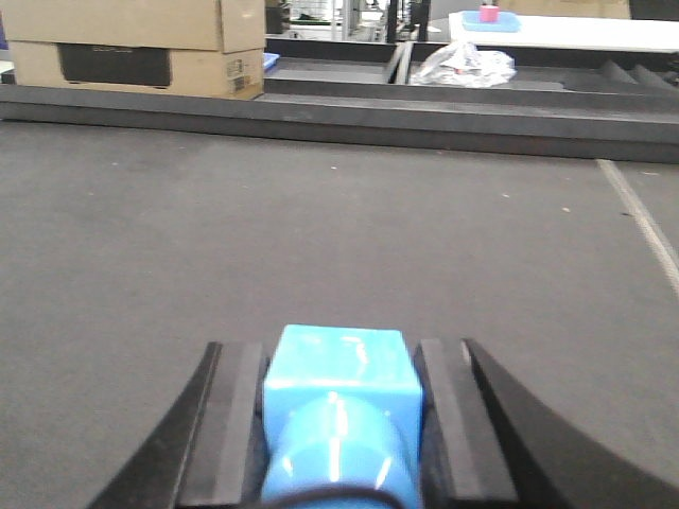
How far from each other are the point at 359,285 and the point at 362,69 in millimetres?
1367

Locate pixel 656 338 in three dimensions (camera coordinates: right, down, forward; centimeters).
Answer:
(35.7, 11.4, 59.5)

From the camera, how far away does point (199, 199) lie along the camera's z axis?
873 mm

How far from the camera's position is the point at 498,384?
0.097 meters

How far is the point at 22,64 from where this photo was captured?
1131 mm

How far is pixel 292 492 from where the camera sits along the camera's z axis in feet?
0.280

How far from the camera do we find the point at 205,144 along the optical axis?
1.070 meters

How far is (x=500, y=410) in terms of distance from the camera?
89mm

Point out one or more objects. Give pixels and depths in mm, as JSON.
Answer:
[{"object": "light blue block", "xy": [337, 371], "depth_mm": 105}, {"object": "belt", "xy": [160, 234], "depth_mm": 779}]

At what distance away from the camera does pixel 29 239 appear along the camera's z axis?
2.509ft

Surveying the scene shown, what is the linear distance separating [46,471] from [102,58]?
898 mm

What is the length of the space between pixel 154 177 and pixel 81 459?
58.0 cm

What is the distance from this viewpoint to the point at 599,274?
2.294 ft

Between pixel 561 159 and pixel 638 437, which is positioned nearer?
pixel 638 437

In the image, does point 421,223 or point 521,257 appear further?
point 421,223

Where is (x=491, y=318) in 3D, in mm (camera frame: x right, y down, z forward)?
(181, 96, 621)

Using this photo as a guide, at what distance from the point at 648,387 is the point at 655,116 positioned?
0.908 meters

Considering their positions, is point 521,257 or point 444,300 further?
point 521,257
